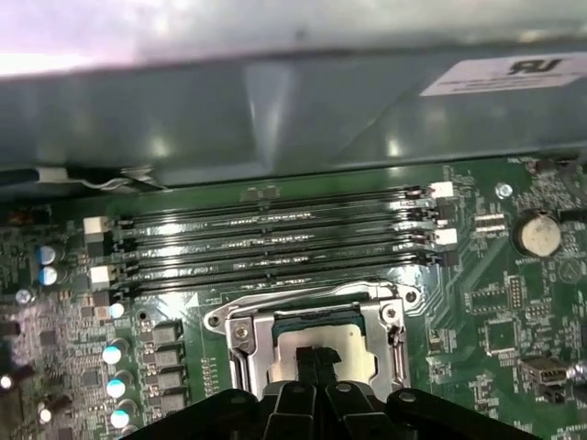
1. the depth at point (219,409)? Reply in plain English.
Approximately 3.9 in.
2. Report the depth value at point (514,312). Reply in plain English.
I'd estimate 7.1 in.
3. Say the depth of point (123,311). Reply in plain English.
Looks like 6.2 in.
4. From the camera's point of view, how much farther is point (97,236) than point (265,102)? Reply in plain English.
Just about 3.0 in.
